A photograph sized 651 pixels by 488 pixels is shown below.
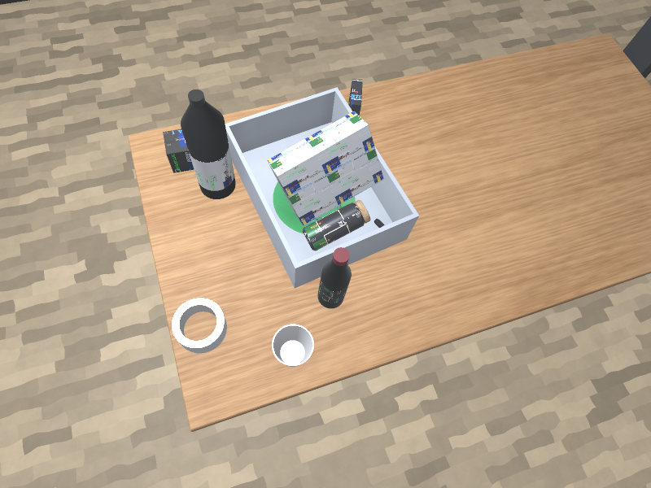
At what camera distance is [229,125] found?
1097 millimetres

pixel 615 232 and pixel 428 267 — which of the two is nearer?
pixel 428 267

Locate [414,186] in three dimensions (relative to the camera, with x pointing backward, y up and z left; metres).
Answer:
(-1.207, 0.148, -0.229)

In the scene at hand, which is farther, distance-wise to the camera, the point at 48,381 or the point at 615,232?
the point at 48,381

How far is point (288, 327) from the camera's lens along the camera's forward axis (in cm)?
95.4

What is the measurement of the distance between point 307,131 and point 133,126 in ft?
4.022

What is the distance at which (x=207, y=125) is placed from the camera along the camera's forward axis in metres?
0.924

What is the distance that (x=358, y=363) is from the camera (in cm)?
100.3

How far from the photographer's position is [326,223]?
3.429 ft

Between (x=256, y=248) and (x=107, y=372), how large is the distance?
952mm

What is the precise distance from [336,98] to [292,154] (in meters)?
0.306

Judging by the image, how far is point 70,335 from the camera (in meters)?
1.718

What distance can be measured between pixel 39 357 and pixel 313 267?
4.122 ft

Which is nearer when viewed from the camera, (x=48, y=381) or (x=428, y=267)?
(x=428, y=267)

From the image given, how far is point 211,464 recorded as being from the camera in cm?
157.3

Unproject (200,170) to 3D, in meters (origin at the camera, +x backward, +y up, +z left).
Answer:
(-1.041, 0.163, 0.277)

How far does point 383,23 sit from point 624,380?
2.048 m

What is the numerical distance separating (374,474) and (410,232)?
0.951 meters

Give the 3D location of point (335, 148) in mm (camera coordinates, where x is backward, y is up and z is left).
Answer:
(-940, 192, -20)

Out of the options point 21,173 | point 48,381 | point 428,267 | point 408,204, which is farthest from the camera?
point 21,173

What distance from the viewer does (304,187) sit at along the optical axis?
0.971m

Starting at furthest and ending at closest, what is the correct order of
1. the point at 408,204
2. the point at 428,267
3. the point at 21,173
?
the point at 21,173 > the point at 428,267 > the point at 408,204

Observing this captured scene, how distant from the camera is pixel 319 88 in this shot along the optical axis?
2.310 metres
